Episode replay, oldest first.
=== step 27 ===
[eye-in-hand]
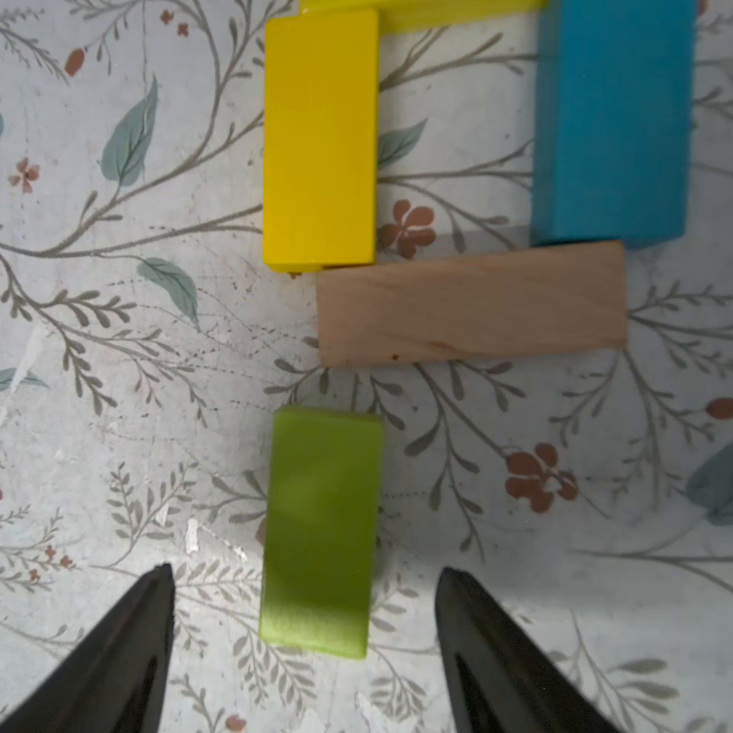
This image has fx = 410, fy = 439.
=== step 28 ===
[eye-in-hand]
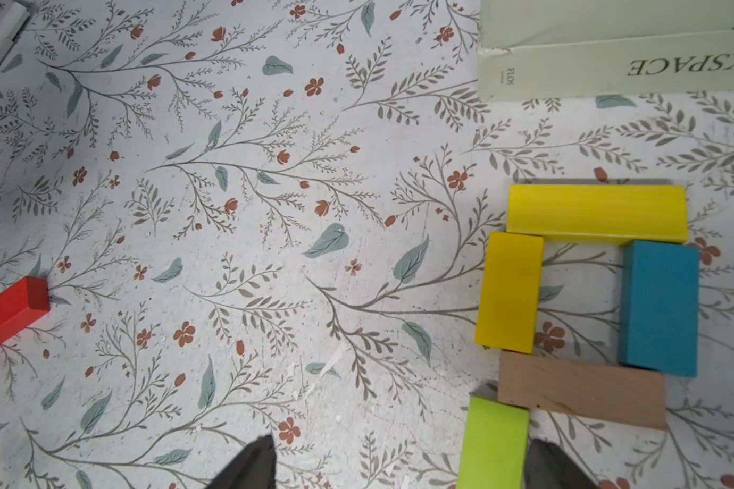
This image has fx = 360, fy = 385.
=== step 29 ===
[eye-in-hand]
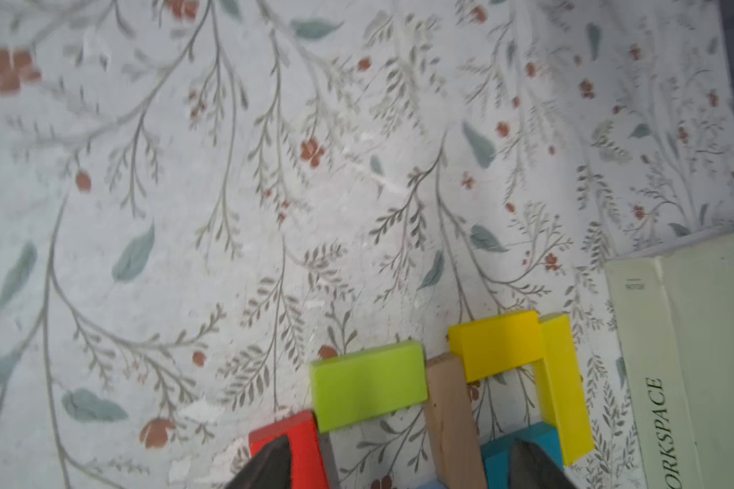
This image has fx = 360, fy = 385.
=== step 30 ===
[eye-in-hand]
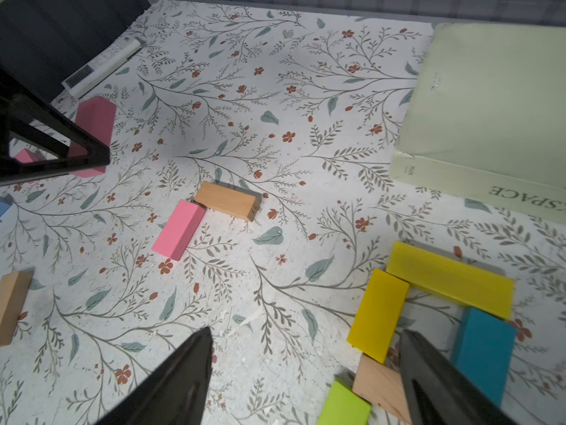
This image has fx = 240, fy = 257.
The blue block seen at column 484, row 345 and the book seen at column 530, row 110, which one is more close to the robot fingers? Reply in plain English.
That would be the blue block.
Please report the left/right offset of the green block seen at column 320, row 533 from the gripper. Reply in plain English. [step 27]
0.2 centimeters right, roughly.
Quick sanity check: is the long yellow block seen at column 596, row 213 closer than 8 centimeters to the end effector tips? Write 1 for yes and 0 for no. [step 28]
0
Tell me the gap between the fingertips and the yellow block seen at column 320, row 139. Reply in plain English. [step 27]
I estimate 10.5 centimeters.
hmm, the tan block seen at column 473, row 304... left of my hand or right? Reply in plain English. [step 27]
right
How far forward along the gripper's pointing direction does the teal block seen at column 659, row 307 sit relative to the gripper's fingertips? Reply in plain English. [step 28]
The teal block seen at column 659, row 307: 8.7 centimeters.
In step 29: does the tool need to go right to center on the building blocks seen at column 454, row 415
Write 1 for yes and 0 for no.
1
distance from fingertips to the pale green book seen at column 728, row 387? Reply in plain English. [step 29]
I'd put it at 31.3 centimeters.
